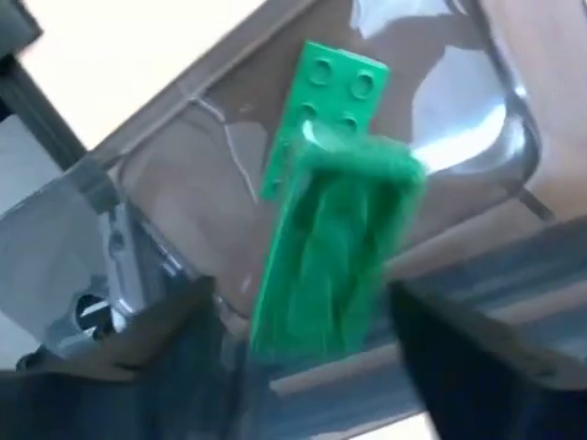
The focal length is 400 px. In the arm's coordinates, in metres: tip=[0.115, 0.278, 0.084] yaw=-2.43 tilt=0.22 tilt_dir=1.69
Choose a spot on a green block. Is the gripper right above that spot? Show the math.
Green block: pixel (327, 73)
Where the gripper would land: (317, 165)
Offset right in the image ≈ 0.002 m
Offset up in the image ≈ 0.046 m
Image right, in the arm's axes = (cos(yaw), sin(yaw)) = (cos(-2.43), sin(-2.43)) = (-0.757, -0.653)
Image up, in the arm's axes = (-sin(yaw), cos(yaw)) = (0.653, -0.757)
Move = offset right × image right + offset up × image up = 0.002 × (-0.757, -0.653) + 0.046 × (0.653, -0.757) = (0.029, -0.036) m
New position = tip + move = (0.115, 0.278) + (0.029, -0.036) = (0.144, 0.242) m
Length of the move = √(0.029² + (-0.036)²) = 0.046 m
Lined up (within 0.02 m)? 0.046 ≥ 0.02, so no
